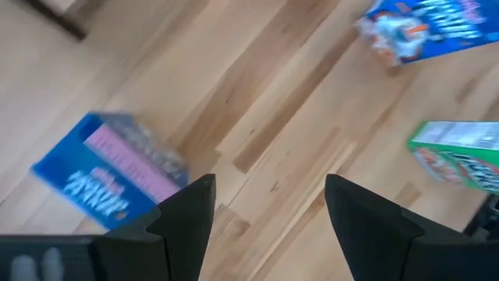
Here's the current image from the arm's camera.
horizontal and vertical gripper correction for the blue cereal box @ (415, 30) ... 14.8 cm right, 7.4 cm up.
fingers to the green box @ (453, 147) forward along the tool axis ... 15.9 cm.
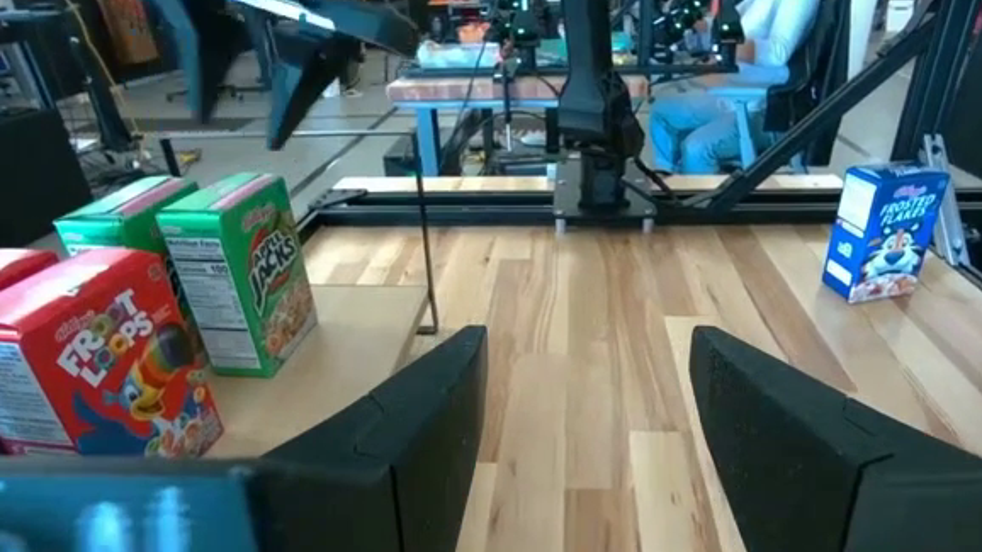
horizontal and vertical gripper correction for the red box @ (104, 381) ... 21.5 cm left, 8.4 cm down.
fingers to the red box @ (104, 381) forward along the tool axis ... 11.9 cm.
